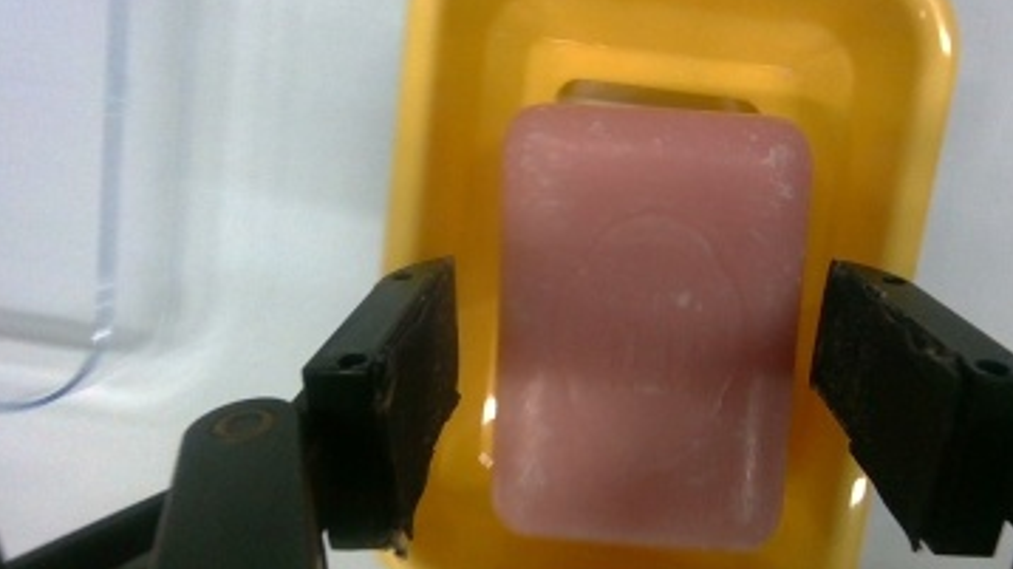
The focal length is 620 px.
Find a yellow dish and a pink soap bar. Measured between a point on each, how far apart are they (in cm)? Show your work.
Yellow dish: pixel (796, 26), depth: about 11.5 cm
Pink soap bar: pixel (657, 196), depth: about 9.9 cm
Gap across the image: about 4.4 cm
Depth gap = 11.5 - 9.9 = 1.6 cm
Distance = sqrt(gap across the image^2 + depth gap^2) = sqrt(4.4^2 + 1.6^2) = 4.7 cm
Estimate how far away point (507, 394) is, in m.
0.10
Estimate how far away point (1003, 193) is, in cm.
13.6
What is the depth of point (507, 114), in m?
0.12
